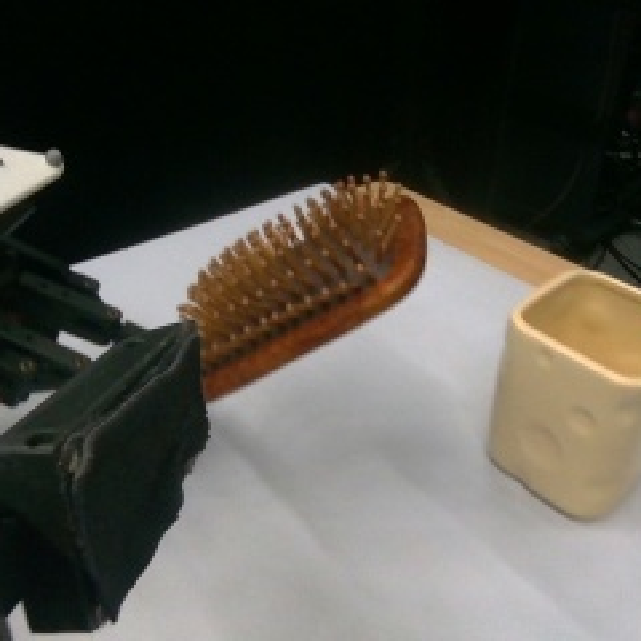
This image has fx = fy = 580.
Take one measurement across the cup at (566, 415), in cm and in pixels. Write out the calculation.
True size ≈ 13.0 cm
Endpoints: (529, 488), (633, 286)
Size in the image = √((633 − 529)² + (488 − 286)²) = 227 px
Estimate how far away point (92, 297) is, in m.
0.296
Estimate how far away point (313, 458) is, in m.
0.366
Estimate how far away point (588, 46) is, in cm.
138.4
